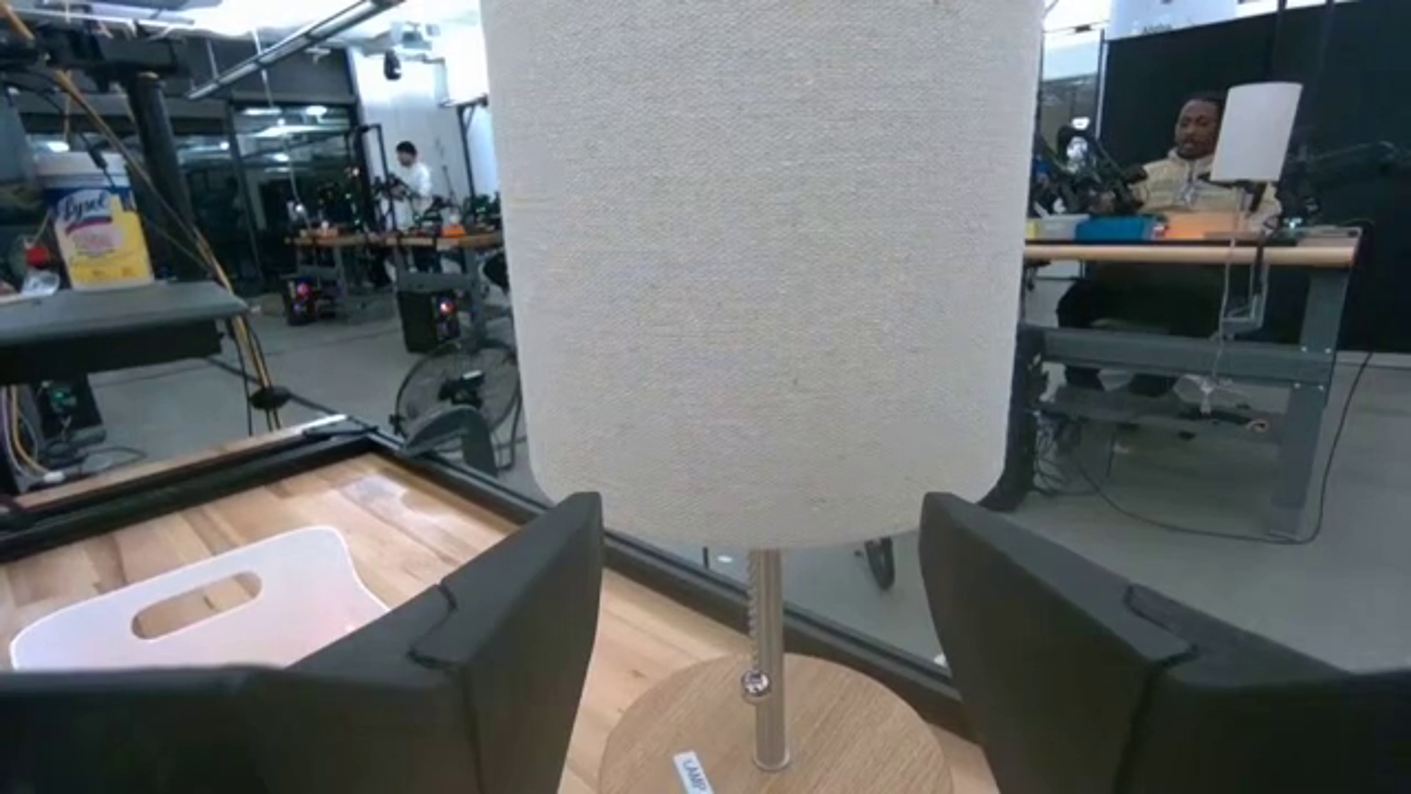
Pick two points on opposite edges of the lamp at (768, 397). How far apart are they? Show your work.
True span ≈ 13.3 cm
Edge pixels: (525, 397), (1006, 397)
Span in pixels = 1006 − 525 = 481 px
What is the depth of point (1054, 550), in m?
0.085
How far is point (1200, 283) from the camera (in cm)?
200.8
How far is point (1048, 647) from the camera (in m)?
0.075
